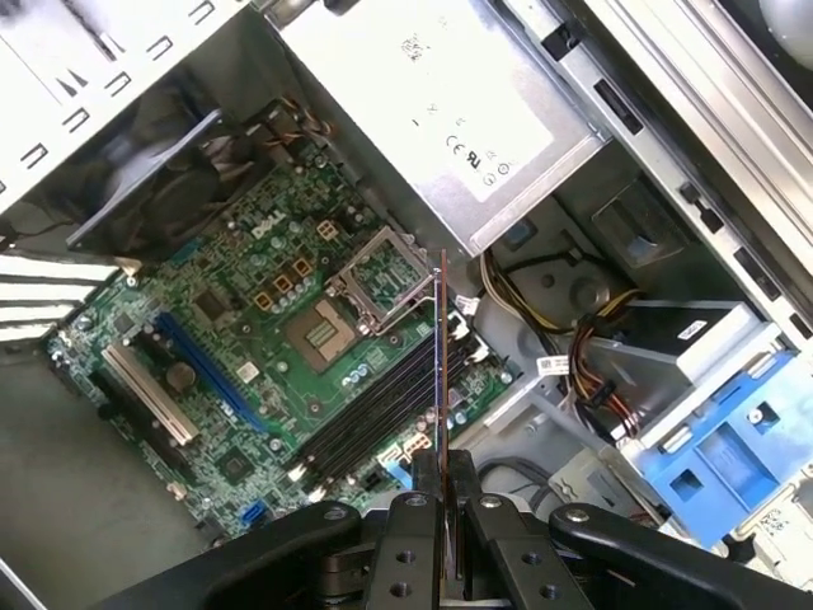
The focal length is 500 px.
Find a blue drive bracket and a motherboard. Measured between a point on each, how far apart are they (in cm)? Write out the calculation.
Blue drive bracket: pixel (750, 444), depth ~ 21.0 cm
Motherboard: pixel (261, 362), depth ~ 36.1 cm
Gap across the image ~ 25.0 cm
Depth gap = 36.1 - 21.0 = 15.1 cm
Total distance = sqrt(gap across the image**2 + depth gap**2) = sqrt(25.0**2 + 15.1**2) = 29.2 cm
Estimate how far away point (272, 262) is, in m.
0.36
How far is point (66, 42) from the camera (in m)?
0.36
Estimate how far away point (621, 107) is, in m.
0.21
